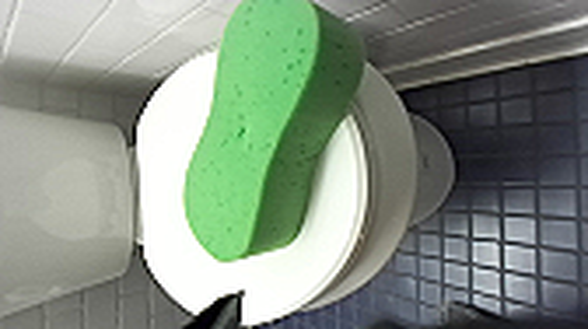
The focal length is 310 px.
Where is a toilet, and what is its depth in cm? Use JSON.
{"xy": [85, 204], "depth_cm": 56.8}
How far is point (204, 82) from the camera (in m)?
0.407
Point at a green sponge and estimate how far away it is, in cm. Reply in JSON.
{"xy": [292, 68], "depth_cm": 21.6}
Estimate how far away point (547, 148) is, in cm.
52.3
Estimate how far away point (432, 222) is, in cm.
65.2
